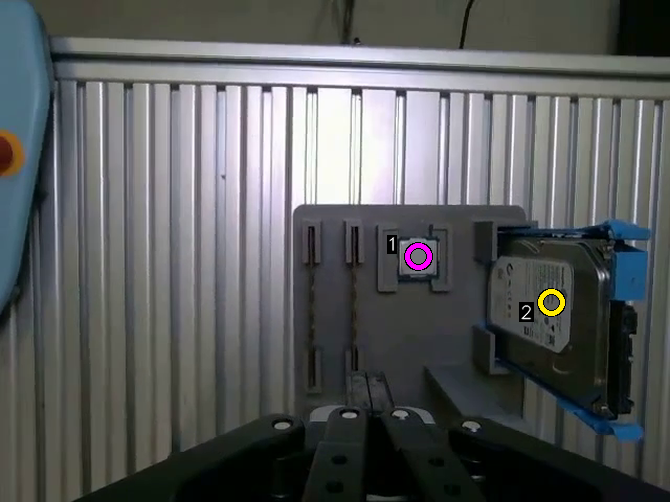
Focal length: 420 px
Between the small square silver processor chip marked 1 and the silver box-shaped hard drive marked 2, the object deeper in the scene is the small square silver processor chip.
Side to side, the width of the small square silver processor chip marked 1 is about 33 mm.
